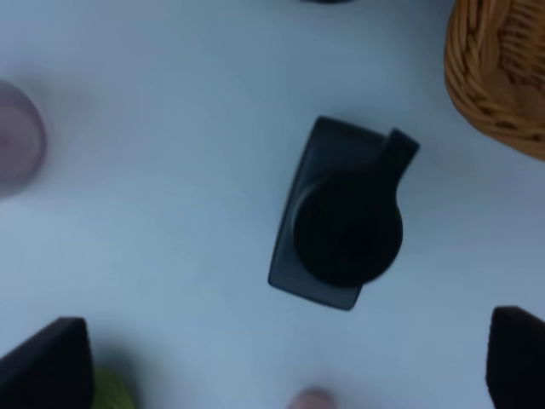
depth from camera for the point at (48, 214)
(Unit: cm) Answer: Approximately 28.4 cm.
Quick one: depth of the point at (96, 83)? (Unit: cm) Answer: Its depth is about 27.6 cm.
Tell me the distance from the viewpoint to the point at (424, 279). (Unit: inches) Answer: Close to 11.2 in.
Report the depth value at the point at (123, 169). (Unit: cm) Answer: Maybe 28.1 cm.
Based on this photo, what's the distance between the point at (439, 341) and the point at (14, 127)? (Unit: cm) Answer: Around 24.7 cm, point to point.
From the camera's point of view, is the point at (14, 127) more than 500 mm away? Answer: no
